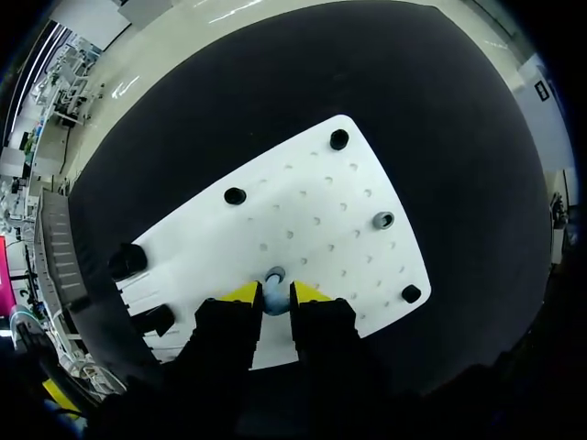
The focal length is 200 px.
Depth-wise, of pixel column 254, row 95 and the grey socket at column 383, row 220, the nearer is the grey socket at column 383, row 220.
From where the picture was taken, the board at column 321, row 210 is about 127 millimetres away.
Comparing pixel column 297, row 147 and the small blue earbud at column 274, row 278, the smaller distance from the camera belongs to the small blue earbud at column 274, row 278.
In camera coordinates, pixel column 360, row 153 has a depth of 123 millimetres.
